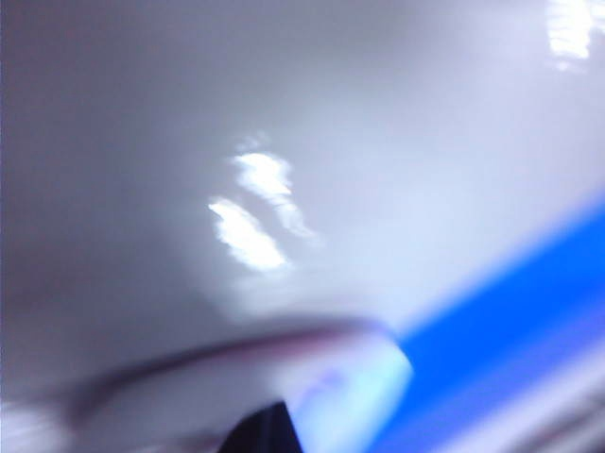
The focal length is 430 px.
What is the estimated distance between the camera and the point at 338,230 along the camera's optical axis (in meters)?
0.083

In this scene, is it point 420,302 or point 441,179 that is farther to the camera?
point 420,302

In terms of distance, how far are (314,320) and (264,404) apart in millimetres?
21

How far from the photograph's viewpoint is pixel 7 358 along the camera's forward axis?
0.233 ft

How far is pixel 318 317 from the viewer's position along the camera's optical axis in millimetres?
97

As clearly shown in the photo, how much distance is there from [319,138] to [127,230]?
3.3 cm

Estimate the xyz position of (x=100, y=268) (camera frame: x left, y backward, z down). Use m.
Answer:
(0.033, -0.068, 0.006)

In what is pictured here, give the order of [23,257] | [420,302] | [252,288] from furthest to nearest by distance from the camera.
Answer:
[420,302] > [252,288] > [23,257]

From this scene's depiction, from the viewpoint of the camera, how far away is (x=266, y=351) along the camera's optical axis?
9.5 centimetres

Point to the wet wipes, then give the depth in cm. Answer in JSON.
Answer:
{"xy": [285, 387], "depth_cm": 10.2}

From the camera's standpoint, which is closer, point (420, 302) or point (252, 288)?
point (252, 288)

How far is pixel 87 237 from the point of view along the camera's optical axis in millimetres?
64

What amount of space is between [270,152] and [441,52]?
1.24 inches

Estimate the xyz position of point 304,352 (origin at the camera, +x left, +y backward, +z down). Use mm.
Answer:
(1, -99, 29)

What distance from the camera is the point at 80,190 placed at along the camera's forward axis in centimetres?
5.9

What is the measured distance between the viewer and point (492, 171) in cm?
9.1

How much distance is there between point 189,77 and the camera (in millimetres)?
56

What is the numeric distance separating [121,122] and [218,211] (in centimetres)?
2.0
